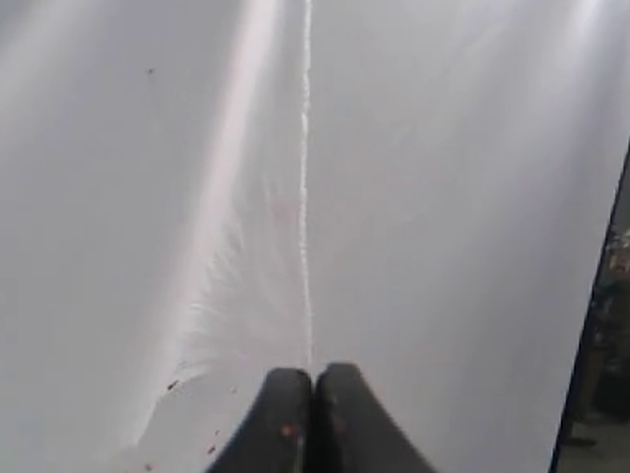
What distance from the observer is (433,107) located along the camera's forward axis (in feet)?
2.549

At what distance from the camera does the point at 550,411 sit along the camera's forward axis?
1.031 m

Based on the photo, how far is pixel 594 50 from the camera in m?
0.853

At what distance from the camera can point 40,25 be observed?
0.552 metres

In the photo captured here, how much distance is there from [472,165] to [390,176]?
104 millimetres

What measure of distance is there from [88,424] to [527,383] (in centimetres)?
57.3

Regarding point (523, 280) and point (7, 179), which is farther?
point (523, 280)

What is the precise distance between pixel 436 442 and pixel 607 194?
1.137ft

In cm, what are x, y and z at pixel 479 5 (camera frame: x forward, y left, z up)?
(76.5, -15.4, 21.7)

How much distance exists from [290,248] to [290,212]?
0.115 feet

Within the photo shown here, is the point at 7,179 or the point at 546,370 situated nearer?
the point at 7,179

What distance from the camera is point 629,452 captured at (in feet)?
10.105

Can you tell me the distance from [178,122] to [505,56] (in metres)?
0.354

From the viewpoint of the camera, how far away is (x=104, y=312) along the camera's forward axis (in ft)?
2.021

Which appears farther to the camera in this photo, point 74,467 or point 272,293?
point 272,293

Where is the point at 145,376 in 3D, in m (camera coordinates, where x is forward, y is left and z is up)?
(0.656, 0.138, -0.114)

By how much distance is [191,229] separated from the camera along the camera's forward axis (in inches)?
25.99

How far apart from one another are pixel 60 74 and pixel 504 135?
1.513ft

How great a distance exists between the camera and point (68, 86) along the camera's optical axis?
570mm

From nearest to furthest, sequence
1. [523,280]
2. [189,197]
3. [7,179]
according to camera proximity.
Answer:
[7,179], [189,197], [523,280]

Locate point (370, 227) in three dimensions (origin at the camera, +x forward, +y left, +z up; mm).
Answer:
(782, -54, 9)

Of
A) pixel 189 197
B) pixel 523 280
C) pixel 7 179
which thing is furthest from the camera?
pixel 523 280

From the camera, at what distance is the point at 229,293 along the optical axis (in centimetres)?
71.2
